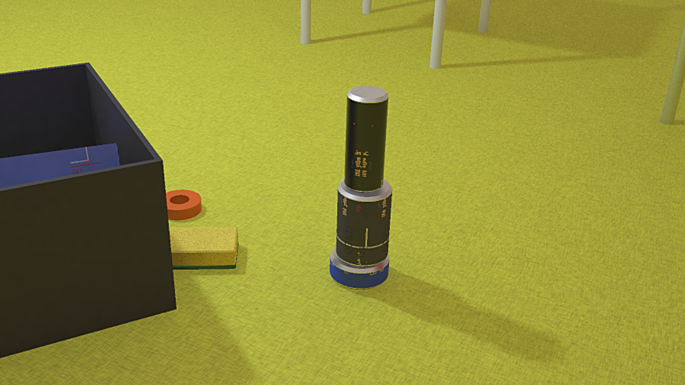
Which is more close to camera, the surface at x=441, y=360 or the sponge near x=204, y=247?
The surface at x=441, y=360.

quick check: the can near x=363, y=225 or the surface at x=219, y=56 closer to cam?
The can near x=363, y=225.

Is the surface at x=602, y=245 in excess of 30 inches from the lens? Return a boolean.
True

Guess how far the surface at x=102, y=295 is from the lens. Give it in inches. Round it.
37 inches.

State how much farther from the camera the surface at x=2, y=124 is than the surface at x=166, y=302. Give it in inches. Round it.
7 inches.

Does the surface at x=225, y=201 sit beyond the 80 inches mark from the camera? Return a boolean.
False

